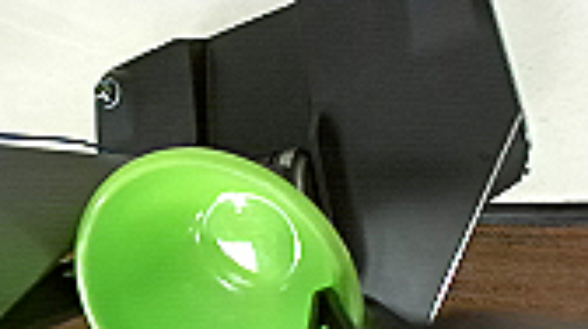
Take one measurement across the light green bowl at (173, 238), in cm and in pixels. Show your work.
True size ≈ 11.9 cm
Opposite edges: (78, 238), (341, 238)
Size in pixels = 341 - 78 = 263 px
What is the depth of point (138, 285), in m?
0.16
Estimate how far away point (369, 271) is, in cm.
36.6
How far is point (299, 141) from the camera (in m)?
0.44
